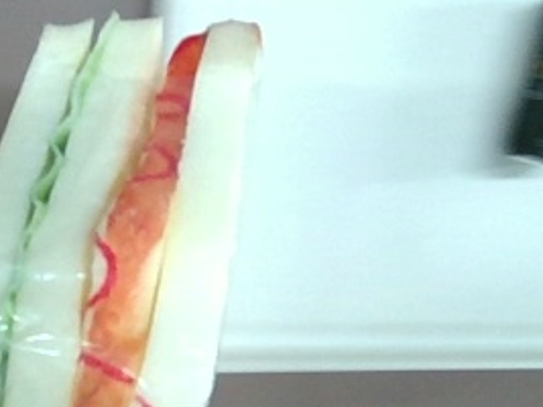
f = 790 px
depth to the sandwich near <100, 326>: 13 centimeters
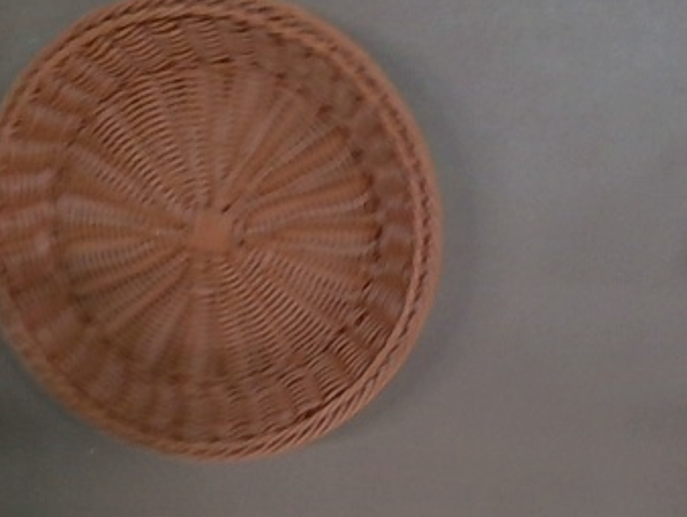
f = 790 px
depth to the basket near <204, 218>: 54 centimeters
